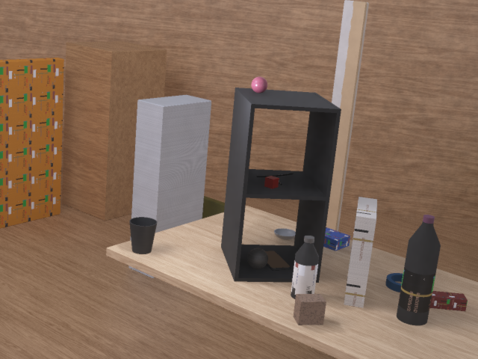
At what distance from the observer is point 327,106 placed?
2172mm

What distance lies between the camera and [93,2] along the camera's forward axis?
5.25 m

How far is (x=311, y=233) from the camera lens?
2351 mm

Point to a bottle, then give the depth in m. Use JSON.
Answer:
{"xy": [419, 274], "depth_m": 2.027}

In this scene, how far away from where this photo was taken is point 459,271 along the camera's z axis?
4.39 meters

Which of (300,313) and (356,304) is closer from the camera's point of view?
(300,313)

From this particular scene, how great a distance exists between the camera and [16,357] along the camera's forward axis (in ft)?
9.91

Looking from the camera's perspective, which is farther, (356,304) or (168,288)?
(168,288)

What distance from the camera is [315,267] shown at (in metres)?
2.14

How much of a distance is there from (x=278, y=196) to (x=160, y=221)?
5.667ft

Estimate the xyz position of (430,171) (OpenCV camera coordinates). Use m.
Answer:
(1.363, -0.056, 5.209)

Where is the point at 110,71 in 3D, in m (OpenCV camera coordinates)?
(-0.773, -0.651, 4.417)

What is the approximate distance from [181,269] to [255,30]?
3141 millimetres

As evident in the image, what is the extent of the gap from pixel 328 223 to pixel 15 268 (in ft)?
5.43

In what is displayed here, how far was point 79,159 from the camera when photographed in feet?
15.54

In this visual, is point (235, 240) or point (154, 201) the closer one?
point (235, 240)

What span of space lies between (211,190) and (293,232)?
2.84 m

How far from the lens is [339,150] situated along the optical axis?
360.4 cm
